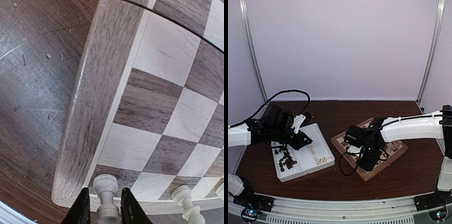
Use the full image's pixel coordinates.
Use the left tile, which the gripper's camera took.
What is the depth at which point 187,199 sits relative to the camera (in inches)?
4.01

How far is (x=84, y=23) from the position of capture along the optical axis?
83 millimetres

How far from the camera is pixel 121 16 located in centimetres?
6.2

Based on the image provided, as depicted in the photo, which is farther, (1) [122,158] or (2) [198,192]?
(2) [198,192]

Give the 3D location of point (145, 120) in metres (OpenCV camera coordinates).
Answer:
(0.018, 0.005, 0.083)

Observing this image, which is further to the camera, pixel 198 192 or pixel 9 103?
pixel 198 192

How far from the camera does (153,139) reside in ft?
0.29

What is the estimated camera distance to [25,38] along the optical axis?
81 millimetres

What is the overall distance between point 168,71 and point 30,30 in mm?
83

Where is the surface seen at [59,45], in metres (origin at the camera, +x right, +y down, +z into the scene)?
(-0.031, -0.040, 0.086)

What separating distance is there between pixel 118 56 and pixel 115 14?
0.065ft

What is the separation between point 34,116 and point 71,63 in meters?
0.05

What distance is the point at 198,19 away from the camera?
0.213 feet

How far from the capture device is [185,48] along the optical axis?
70 millimetres

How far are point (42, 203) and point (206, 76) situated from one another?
18.3 cm

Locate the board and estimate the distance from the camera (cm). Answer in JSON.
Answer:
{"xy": [170, 93], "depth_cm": 7.9}

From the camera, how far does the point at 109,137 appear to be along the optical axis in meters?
0.09
